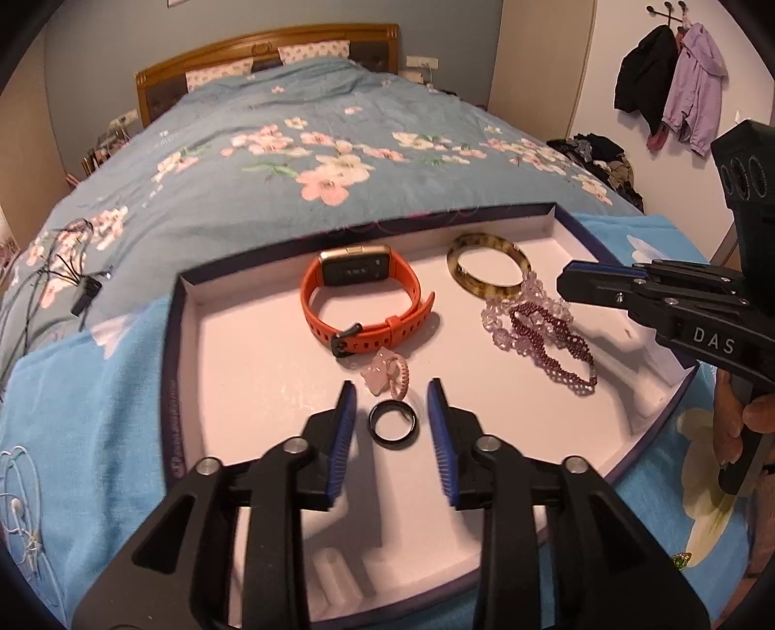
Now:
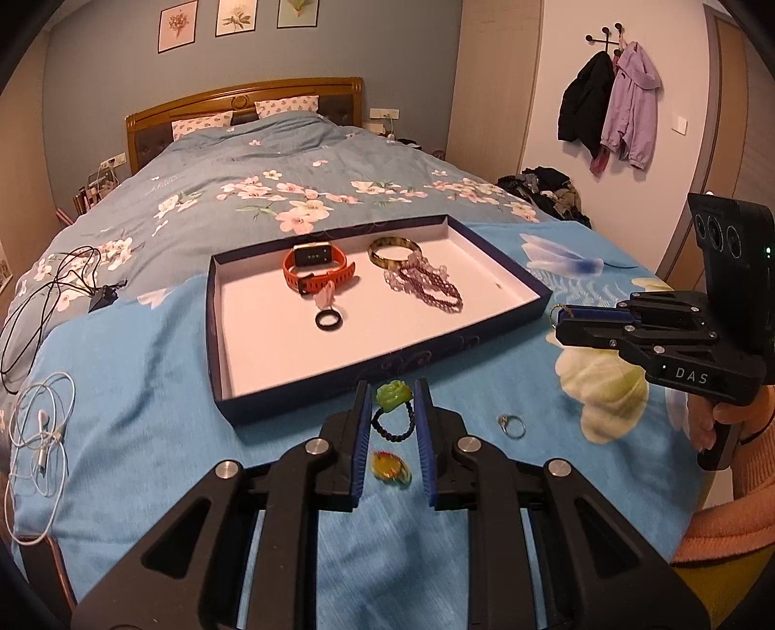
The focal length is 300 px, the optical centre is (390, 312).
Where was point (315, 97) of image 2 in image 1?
[346, 42]
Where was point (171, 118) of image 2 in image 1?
[185, 69]
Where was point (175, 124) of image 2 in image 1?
[189, 75]
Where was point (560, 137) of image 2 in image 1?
[616, 105]
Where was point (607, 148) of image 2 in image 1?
[668, 126]
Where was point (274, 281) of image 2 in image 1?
[287, 319]
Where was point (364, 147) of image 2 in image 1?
[403, 96]
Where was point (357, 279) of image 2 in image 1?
[436, 320]
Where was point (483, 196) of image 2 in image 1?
[548, 164]
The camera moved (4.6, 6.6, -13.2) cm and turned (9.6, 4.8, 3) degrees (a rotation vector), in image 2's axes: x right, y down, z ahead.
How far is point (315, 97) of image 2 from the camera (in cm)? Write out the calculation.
In image 1: (346, 42)
Lens distortion: too large to triangulate
Estimated depth ~ 162.1 cm
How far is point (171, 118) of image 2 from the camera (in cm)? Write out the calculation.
In image 1: (185, 69)
Lens distortion: too large to triangulate
Estimated depth ~ 127.3 cm
